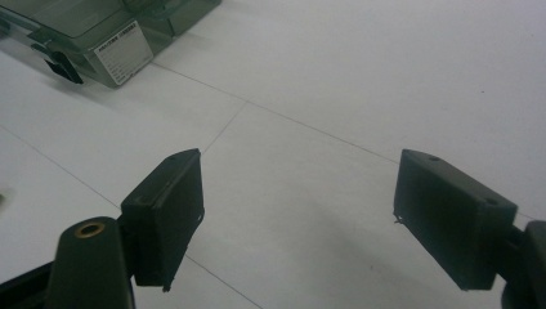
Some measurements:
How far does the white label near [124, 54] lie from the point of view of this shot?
Maybe 18.3 centimetres.

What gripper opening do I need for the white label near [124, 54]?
Maybe 3.2 centimetres.

